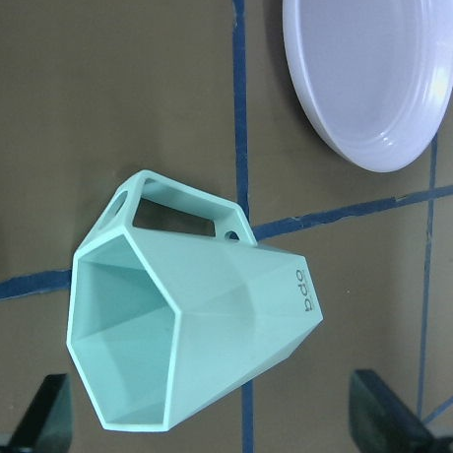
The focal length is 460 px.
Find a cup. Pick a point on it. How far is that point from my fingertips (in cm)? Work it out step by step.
Where the fingertips would meet: at (207, 382), depth ~ 16.0 cm
Cup: at (189, 325), depth ~ 16.5 cm
Forward = object depth - fingertip depth = 16.5 - 16.0 = 0.5 cm
Right of the fingertips ~ -0.6 cm
Down from the fingertips ~ -1.9 cm
Straight-line distance = sqrt(forward**2 + right**2 + down**2) = sqrt(0.5**2 + (-0.6)**2 + (-1.9)**2) = 2.1 cm
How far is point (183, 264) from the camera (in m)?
0.18
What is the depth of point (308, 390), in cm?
34.1
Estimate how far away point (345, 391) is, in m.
0.37
